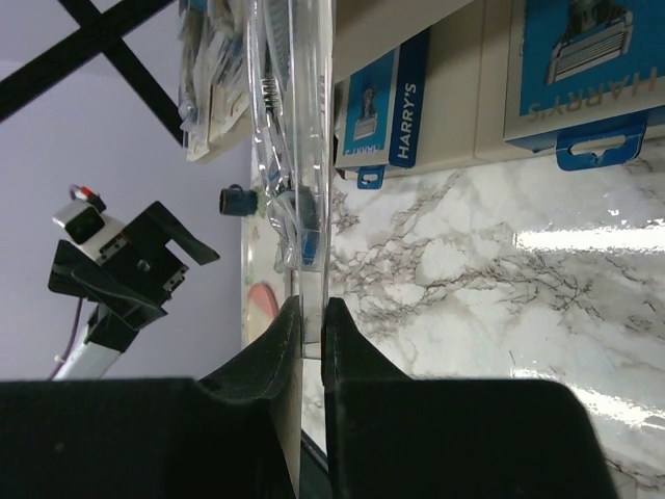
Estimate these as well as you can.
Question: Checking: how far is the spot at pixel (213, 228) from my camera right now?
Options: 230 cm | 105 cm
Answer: 105 cm

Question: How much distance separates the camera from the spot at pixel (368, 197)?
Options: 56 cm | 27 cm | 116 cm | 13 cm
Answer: 56 cm

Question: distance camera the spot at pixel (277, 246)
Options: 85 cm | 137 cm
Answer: 85 cm

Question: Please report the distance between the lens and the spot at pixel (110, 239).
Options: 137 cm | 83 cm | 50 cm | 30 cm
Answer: 50 cm

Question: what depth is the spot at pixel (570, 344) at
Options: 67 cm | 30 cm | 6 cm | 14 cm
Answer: 30 cm

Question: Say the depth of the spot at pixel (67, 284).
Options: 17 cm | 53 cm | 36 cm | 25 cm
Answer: 53 cm

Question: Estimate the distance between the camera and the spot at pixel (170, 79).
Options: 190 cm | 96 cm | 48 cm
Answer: 96 cm

